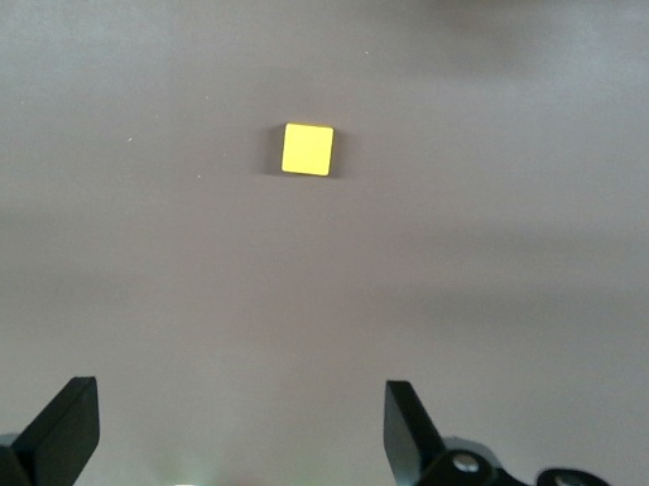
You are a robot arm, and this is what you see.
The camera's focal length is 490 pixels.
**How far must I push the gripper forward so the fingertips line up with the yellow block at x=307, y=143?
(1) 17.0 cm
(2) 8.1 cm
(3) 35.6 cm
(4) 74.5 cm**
3

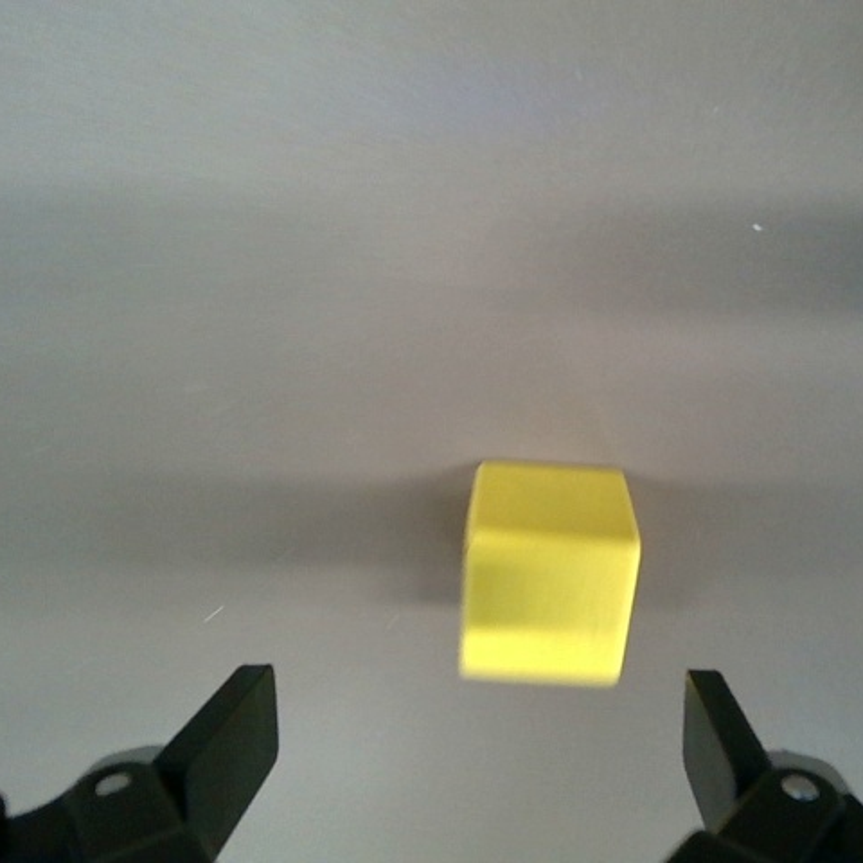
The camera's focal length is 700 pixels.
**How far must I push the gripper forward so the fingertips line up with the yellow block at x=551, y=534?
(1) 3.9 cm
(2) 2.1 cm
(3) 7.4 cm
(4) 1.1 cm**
1

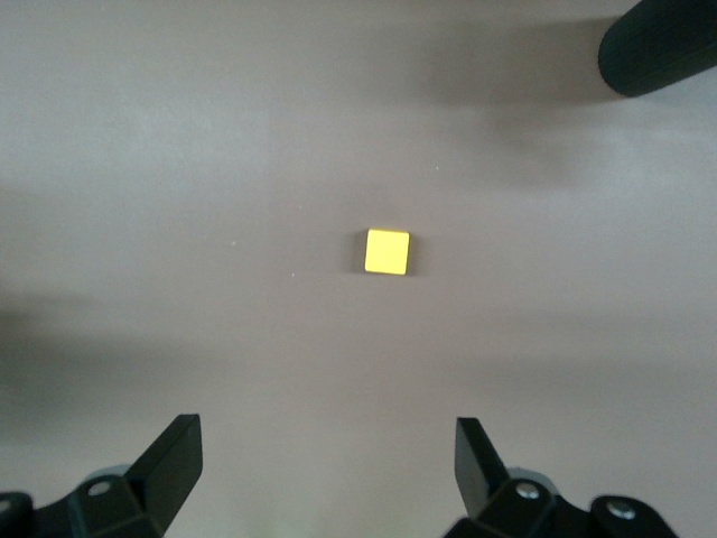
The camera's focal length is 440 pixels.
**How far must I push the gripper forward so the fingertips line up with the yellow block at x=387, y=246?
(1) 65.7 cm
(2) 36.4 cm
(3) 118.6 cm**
2

